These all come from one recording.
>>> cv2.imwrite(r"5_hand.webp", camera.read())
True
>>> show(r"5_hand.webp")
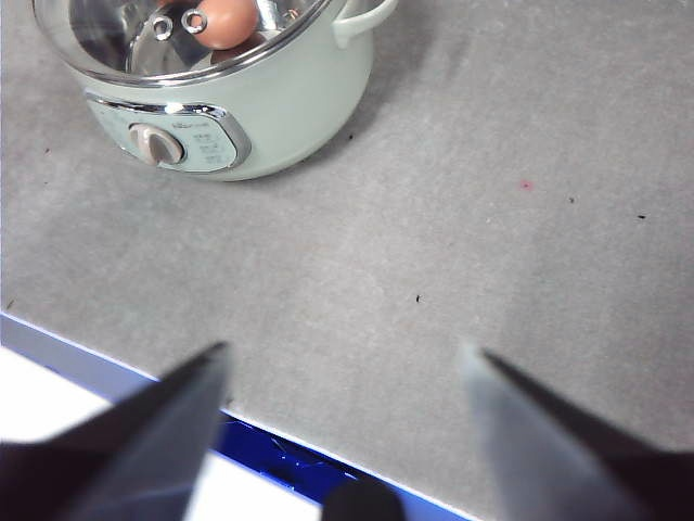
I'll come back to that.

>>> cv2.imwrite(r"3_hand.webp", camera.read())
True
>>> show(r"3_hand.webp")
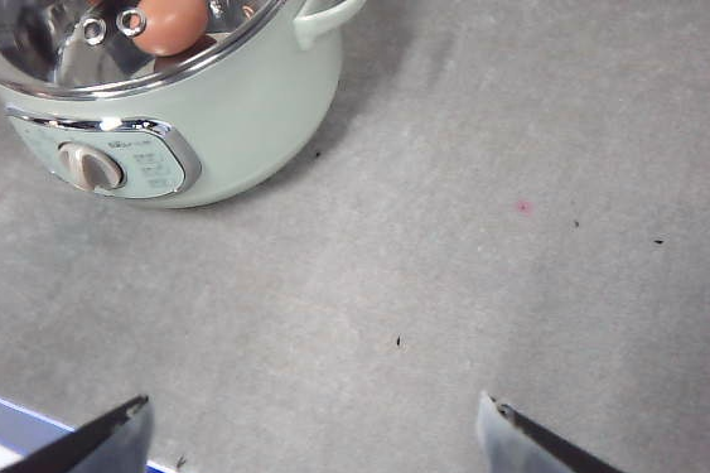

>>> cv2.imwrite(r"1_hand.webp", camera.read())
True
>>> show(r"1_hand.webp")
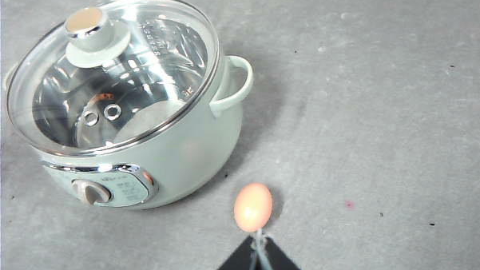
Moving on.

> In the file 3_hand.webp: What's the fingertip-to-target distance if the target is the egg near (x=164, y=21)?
34.3 centimeters.
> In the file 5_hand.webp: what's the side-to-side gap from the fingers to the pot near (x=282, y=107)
Left 5.2 centimeters.
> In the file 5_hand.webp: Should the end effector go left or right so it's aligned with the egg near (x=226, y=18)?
Left.
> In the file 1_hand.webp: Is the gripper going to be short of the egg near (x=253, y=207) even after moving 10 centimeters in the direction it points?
Yes.
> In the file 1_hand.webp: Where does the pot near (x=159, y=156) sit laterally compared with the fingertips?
Left 10.2 centimeters.
